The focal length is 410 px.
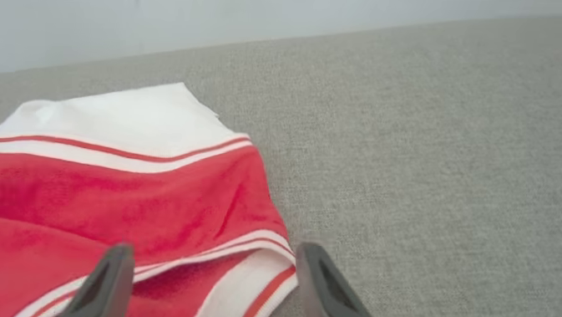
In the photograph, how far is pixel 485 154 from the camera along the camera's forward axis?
0.21 m

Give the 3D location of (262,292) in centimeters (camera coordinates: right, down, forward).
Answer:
(-0.6, 4.5, 13.4)

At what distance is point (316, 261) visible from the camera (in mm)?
97

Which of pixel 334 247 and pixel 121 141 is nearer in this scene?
pixel 334 247

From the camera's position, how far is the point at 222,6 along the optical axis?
1.450ft

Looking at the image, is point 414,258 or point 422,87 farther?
point 422,87

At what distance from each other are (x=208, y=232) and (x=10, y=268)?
0.237 ft

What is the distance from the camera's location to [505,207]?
181 mm

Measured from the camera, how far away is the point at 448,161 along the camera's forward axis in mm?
203

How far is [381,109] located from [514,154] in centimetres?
6.7

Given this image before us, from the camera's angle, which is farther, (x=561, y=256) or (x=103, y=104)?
(x=103, y=104)

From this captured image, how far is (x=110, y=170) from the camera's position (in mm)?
174

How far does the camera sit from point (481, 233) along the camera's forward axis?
0.17 meters

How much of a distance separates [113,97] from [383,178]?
0.14 meters

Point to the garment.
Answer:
[96, 195]

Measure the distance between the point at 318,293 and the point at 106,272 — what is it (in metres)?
0.05

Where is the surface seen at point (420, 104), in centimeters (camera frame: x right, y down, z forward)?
(7.5, -2.8, 23.9)

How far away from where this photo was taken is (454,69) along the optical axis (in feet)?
0.89
